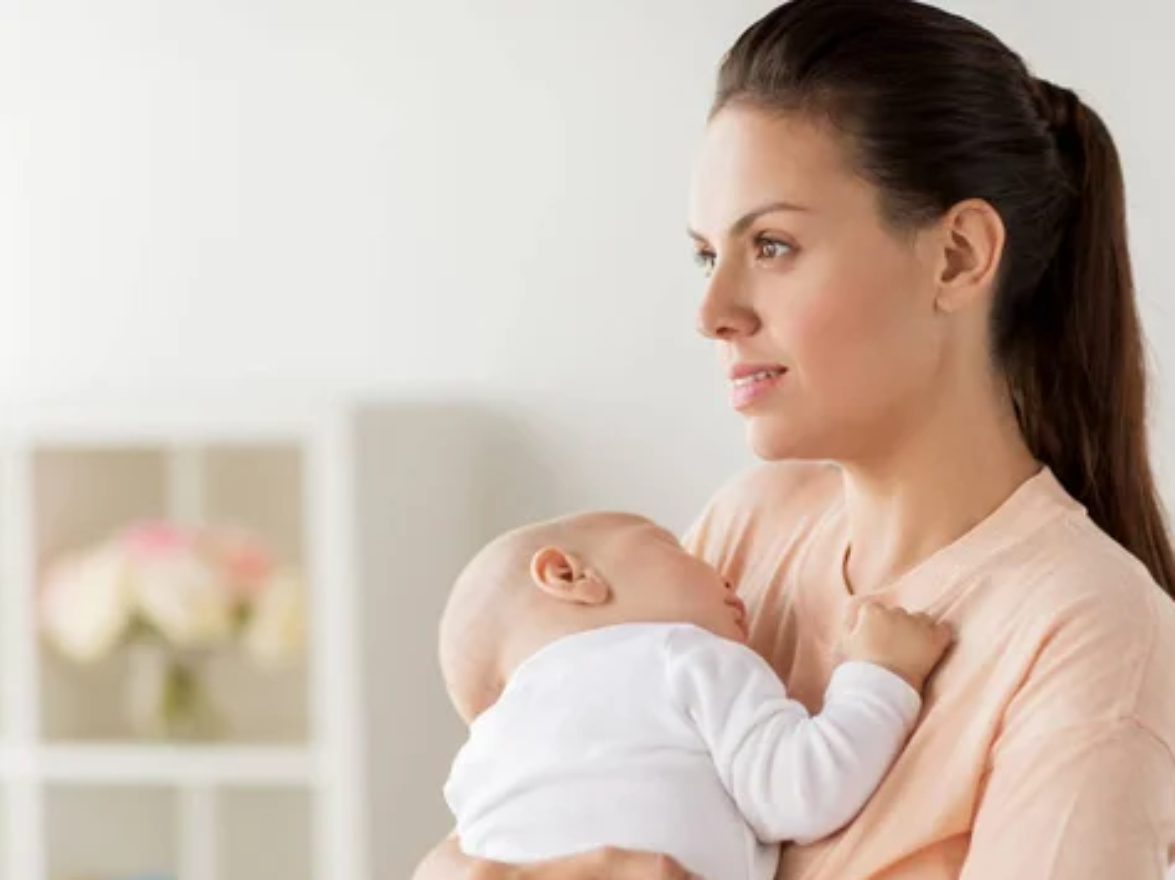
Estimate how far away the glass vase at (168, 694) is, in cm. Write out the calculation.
Edges: (159, 638), (159, 739)
Actual size ≈ 15.0 cm
Size in the image = 739 − 638 = 101 px
Focal length ≈ 2170 px
Depth = focal length × actual size / size in the image = 2170 × 15.0 / 101 = 322.3 cm
